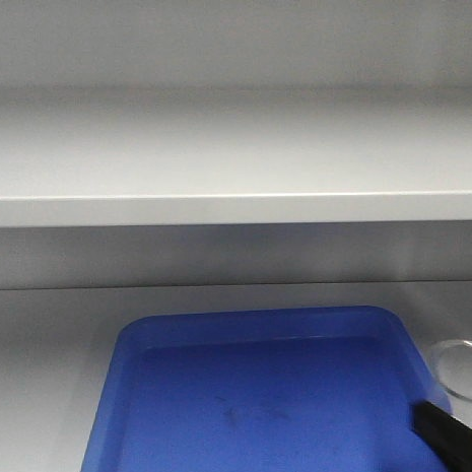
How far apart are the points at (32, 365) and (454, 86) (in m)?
0.611
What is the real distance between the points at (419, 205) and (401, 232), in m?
0.427
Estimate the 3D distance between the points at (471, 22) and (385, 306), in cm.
37.1
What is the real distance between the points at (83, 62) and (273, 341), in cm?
40.8
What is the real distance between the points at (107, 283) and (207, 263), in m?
0.150
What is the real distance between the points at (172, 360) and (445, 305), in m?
0.376
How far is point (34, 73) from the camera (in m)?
0.604
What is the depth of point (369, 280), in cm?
74.1
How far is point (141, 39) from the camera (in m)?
0.595
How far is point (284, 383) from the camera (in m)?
0.545
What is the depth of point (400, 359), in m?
0.556
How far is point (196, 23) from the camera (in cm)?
59.1
